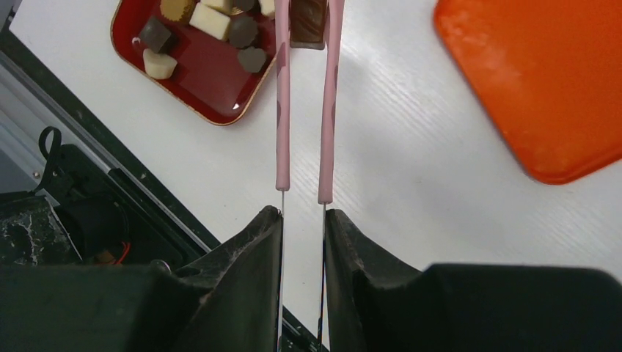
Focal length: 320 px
Could you estimate how far pixel [389, 144] is from the camera? I need it in m. Format: JSON
Answer:
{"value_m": 0.290}
please estimate depth for the flat orange lid seen at [543, 81]
I need it in m. Format: JSON
Answer:
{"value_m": 0.252}
What's the distance from my viewpoint to pixel [590, 213]? I need it in m. Format: JSON
Answer:
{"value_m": 0.261}
i need the depth for pixel [382, 270]
I need it in m. Format: JSON
Answer:
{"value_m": 0.074}
What's the distance from my viewpoint to pixel [349, 68]? I need it in m. Format: JSON
Answer:
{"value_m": 0.288}
Report the depth value at pixel [367, 146]. I need it in m. Format: JSON
Answer:
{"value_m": 0.295}
If you stretched a string from the flat orange lid seen at [543, 81] straight to pixel [320, 258], how long would it be? I need it in m. Format: JSON
Answer:
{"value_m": 0.249}
